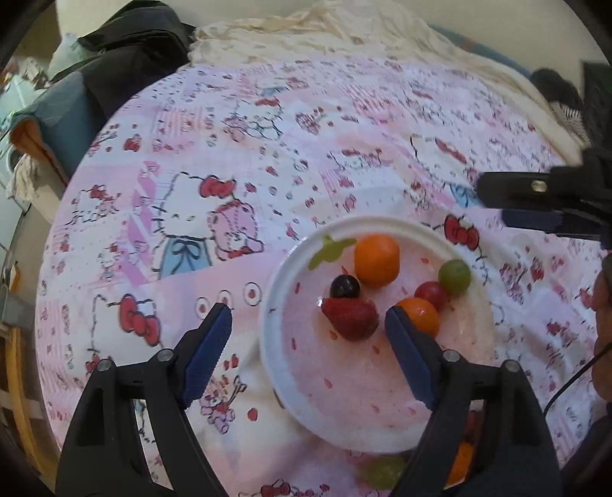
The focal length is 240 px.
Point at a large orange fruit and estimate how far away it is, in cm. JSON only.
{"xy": [377, 260], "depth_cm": 17.7}
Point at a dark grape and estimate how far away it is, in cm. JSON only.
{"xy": [344, 287], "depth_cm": 18.1}
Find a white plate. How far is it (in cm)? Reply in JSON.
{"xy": [281, 367], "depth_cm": 14.2}
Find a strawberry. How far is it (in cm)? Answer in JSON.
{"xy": [350, 319], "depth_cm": 15.8}
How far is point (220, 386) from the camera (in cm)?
14.8
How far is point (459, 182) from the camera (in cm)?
25.3
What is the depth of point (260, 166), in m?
0.253
